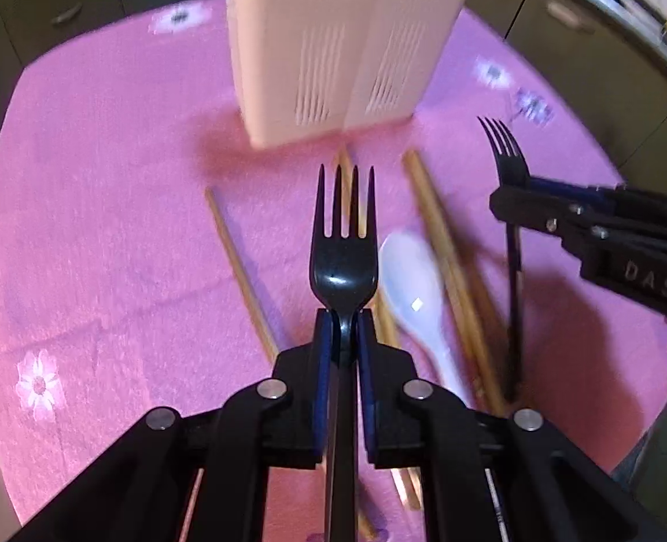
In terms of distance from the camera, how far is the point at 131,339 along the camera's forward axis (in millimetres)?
175

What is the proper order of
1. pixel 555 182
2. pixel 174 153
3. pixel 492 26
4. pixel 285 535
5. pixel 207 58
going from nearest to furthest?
pixel 285 535 < pixel 555 182 < pixel 174 153 < pixel 207 58 < pixel 492 26

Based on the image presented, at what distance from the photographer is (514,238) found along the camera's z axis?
0.181m

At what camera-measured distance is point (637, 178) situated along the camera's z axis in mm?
594

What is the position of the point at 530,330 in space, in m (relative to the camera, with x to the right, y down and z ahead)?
(0.129, 0.042, 0.208)

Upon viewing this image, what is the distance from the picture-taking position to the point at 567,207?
0.127 metres

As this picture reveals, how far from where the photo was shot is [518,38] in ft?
1.951

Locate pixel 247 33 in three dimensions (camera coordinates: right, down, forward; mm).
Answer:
(-44, -117, 145)

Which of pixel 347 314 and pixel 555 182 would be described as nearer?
pixel 347 314

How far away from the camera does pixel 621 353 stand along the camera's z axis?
20.8 centimetres

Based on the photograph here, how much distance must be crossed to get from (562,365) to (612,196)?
4.61 inches

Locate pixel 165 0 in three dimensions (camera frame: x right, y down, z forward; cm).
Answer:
(-74.1, -112.7, 106.4)

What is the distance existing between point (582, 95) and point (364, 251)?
791 millimetres

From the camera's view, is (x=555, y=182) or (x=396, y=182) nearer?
(x=555, y=182)

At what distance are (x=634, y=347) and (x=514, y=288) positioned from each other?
6.13 inches

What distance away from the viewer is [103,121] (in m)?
0.229

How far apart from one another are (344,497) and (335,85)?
21.0 centimetres

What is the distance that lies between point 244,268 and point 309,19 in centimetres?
14.0

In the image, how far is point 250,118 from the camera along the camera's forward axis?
209mm

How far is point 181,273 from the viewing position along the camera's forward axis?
0.637 ft

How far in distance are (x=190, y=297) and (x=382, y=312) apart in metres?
0.108

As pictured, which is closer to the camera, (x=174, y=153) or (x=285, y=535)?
(x=285, y=535)

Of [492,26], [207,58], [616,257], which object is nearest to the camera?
[616,257]
